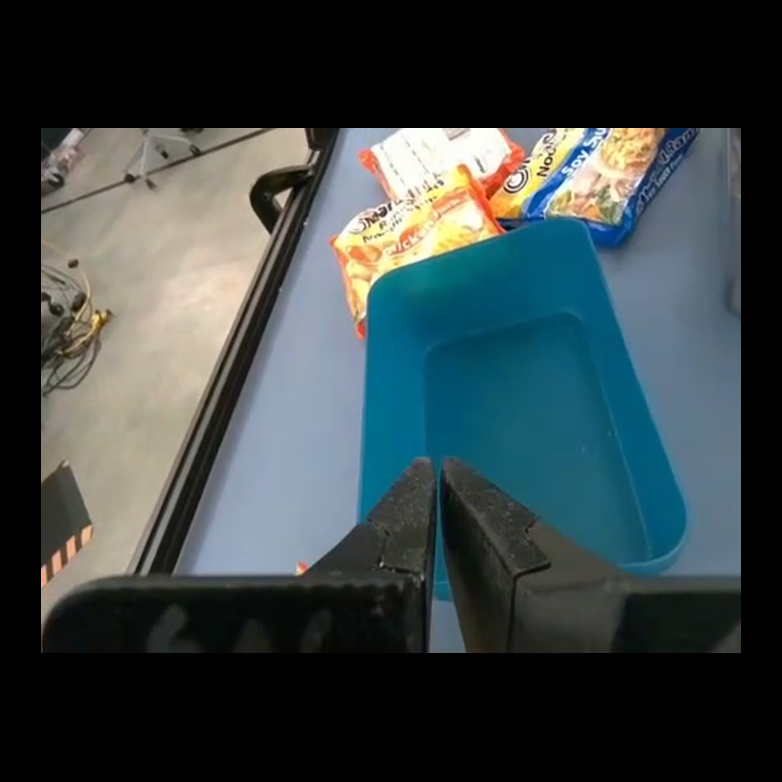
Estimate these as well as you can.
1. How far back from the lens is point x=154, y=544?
In camera coordinates, point x=154, y=544 has a depth of 31.7 centimeters.
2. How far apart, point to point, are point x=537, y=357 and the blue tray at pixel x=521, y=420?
Point x=537, y=357 and the blue tray at pixel x=521, y=420 are 4.5 centimeters apart.
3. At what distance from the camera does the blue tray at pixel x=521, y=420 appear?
The z-distance from the camera to the blue tray at pixel x=521, y=420 is 27.3 centimeters.
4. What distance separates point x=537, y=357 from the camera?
Point x=537, y=357 is at a depth of 29.2 centimeters.
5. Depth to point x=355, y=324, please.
The camera sees point x=355, y=324 at a depth of 37.4 centimeters.
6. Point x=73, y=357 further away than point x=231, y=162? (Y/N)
N.
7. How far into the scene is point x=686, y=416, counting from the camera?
The depth at point x=686, y=416 is 23.8 centimeters.
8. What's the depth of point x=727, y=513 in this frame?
Looking through the camera, point x=727, y=513 is about 20.8 centimeters away.
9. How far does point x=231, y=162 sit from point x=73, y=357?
As the crow flies, point x=73, y=357 to point x=231, y=162 is 151.9 centimeters.
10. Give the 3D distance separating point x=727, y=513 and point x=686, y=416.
Going straight from point x=727, y=513 to point x=686, y=416 covers 5.2 centimeters.
